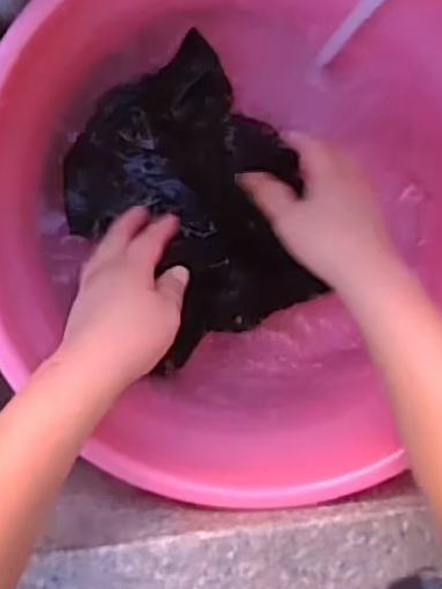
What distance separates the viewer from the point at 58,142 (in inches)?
24.37

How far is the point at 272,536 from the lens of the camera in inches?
20.63

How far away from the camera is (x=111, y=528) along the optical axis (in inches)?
20.46

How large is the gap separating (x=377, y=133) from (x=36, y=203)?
31.6cm

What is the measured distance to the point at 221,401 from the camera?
25.02 inches

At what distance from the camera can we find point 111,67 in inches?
23.58

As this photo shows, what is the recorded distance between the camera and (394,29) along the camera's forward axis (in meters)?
0.580

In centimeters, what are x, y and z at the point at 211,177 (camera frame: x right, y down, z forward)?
(-1.0, -10.5, 62.2)

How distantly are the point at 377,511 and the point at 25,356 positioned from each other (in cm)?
27.8

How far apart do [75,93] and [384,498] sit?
0.406 m

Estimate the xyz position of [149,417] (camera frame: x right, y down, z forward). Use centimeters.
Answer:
(-6.3, 10.2, 61.6)

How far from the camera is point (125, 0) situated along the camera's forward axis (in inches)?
20.86

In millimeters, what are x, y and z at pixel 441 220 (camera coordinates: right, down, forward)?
(189, -67, 636)

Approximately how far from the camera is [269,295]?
0.660 meters

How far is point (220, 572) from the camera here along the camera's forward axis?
1.698ft

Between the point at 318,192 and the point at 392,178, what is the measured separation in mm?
152

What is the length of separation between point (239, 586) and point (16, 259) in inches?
11.40

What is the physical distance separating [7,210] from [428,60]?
36.0 cm
